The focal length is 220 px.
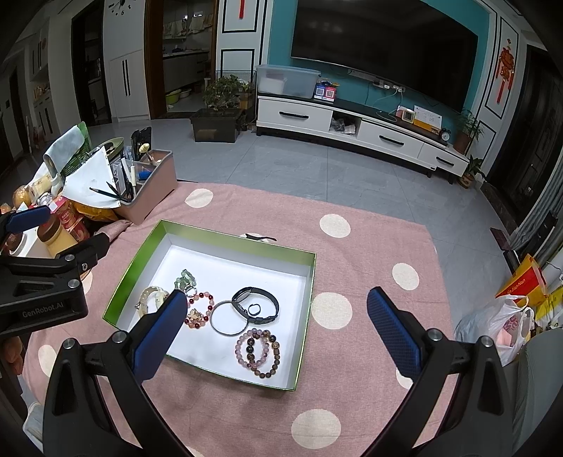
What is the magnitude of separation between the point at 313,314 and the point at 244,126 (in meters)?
1.823

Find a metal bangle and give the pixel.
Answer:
[229,317]

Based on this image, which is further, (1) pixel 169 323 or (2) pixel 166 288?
(2) pixel 166 288

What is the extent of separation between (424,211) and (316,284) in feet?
4.539

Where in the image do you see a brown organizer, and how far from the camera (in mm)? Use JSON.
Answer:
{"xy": [148, 176], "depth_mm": 444}

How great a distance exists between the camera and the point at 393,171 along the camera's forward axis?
5.339ft

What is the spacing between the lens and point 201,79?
114.92 inches

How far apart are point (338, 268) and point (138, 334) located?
0.377 m

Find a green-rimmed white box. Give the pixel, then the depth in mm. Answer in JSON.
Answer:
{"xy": [137, 257], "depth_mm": 293}

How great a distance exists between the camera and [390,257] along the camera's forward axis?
42.8 cm

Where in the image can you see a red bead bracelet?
(201,309)

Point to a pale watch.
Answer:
(152, 297)

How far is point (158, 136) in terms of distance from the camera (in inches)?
68.20

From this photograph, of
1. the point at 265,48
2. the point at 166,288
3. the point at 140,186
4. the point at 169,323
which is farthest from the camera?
the point at 265,48

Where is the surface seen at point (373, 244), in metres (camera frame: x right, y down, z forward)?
(0.212, 0.036, 0.450)

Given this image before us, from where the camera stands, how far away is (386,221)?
1.641 ft

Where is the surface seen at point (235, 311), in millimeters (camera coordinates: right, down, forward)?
(-69, 133, 324)

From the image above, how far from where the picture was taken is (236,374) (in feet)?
0.835

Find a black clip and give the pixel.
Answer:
(260, 238)

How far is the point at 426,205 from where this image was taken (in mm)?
1363

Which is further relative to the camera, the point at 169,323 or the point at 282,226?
the point at 282,226

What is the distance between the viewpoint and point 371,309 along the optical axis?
105 mm

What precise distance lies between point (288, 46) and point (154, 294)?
2.009 m
